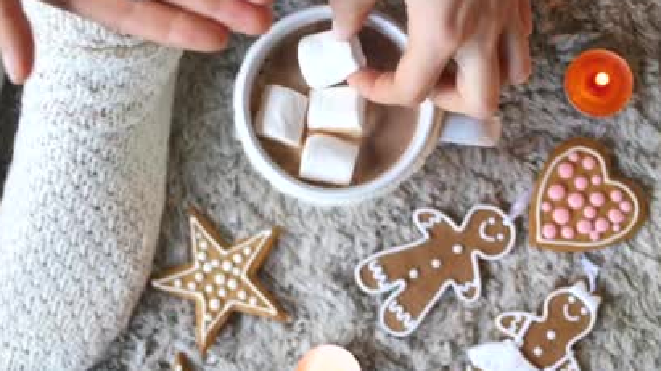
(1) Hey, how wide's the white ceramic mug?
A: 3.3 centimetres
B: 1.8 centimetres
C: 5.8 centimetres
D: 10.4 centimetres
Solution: D
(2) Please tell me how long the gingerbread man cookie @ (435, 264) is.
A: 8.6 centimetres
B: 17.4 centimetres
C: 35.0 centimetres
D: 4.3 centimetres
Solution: A
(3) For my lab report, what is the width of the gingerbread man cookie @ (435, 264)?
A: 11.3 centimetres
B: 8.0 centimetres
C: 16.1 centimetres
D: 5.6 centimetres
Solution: D
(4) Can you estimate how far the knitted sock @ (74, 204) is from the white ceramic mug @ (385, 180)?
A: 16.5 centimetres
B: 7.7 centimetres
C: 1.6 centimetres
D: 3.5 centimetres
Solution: A
